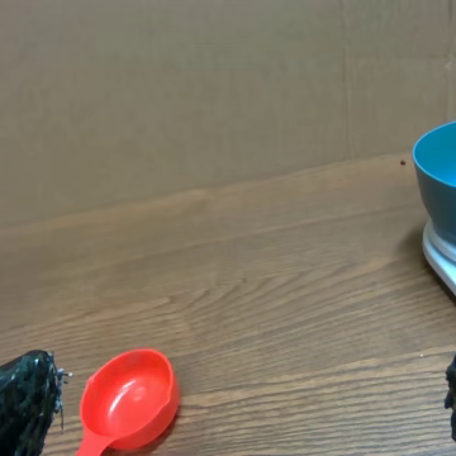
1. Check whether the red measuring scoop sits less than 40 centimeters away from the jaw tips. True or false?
True.
